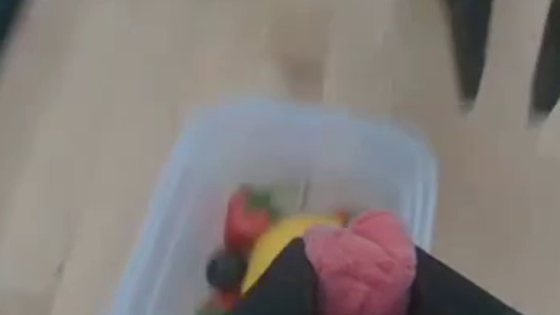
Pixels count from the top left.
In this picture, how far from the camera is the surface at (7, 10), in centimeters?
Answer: It's about 38.7 centimeters away.
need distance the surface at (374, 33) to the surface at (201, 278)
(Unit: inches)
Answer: I get 7.9 inches.
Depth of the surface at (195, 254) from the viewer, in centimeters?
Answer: It's roughly 29.0 centimeters from the lens.
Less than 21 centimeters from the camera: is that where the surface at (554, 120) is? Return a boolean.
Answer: False
